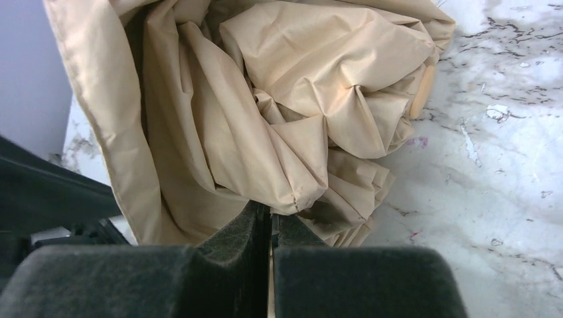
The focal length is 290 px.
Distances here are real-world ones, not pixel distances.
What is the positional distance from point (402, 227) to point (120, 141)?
13.3 centimetres

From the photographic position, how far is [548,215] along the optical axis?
113 mm

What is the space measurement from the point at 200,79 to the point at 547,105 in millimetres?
140

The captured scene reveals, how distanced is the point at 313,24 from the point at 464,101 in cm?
8.1

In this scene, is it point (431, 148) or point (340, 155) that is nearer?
point (340, 155)

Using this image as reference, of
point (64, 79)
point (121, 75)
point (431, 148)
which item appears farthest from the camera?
point (64, 79)

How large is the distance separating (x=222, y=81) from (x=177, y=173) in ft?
0.162

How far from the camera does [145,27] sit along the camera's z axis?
4.17 inches

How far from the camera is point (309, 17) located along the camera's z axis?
4.22 inches

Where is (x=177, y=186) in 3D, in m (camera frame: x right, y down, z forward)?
(-0.049, 0.012, 0.132)

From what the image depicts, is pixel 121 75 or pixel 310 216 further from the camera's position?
pixel 310 216

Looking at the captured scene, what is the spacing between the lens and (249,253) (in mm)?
72

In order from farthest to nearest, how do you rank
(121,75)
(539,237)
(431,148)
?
1. (431,148)
2. (539,237)
3. (121,75)

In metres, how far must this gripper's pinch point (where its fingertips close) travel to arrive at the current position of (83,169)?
0.407

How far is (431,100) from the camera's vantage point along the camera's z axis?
141mm

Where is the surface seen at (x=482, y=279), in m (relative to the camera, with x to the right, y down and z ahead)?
(0.088, 0.052, 0.125)

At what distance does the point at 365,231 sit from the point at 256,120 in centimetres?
8.8

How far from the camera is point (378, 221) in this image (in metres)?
0.155

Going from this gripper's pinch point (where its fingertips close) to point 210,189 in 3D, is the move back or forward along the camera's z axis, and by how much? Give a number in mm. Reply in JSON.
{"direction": "back", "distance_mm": 29}

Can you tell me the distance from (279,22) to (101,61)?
6.3 cm

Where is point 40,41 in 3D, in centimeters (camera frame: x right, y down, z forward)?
(-40.4, -19.9, 47.4)

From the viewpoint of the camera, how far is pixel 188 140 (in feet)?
0.372

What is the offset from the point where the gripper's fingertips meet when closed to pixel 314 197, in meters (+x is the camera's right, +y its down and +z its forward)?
(0.016, -0.006, -0.048)

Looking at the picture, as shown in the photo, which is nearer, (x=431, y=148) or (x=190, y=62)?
(x=190, y=62)

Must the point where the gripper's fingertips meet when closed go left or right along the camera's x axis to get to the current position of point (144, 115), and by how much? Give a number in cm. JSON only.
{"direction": "left", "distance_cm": 5.5}

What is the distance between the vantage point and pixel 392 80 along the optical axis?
10.4cm

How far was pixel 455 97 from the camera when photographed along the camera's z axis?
5.33 inches
